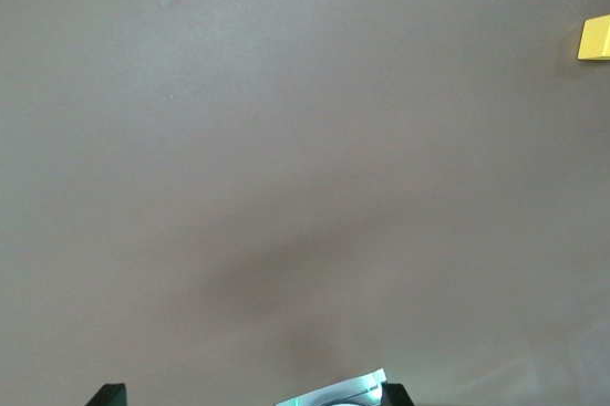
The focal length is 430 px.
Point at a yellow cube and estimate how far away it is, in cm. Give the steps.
Pixel: (607, 37)
Edges: (605, 16), (605, 59)
Apparent span = 59 − 16 = 43 px
Physical span ≈ 5.2 cm
Depth = focal length × physical span / apparent span = 430 × 5.2 / 43 = 52.0 cm
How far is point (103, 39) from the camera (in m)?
0.549
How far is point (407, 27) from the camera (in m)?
0.560
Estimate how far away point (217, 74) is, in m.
0.568
